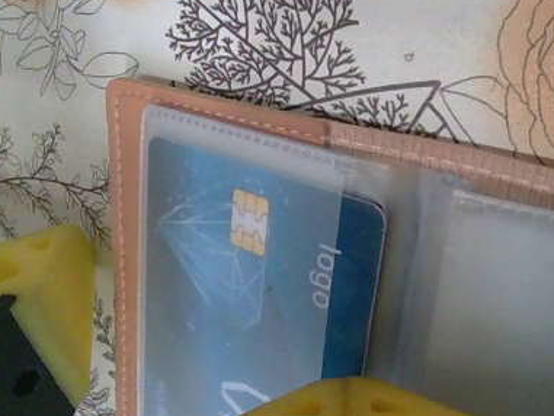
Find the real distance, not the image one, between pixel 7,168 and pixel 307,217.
distance from pixel 7,168 to pixel 307,217 is roughly 4.4 inches
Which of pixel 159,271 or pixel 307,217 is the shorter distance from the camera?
In this photo, of pixel 159,271 and pixel 307,217, the one closer to the camera is pixel 307,217.
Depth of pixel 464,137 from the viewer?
The z-distance from the camera to pixel 464,137 is 3.4 inches.
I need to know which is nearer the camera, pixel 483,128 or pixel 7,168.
Weighing pixel 483,128 against pixel 7,168 for camera distance, the nearer is pixel 483,128.
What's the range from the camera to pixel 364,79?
The depth of pixel 364,79 is 3.7 inches.
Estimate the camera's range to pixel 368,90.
Measured from the camera, pixel 368,90 is 3.7 inches away.
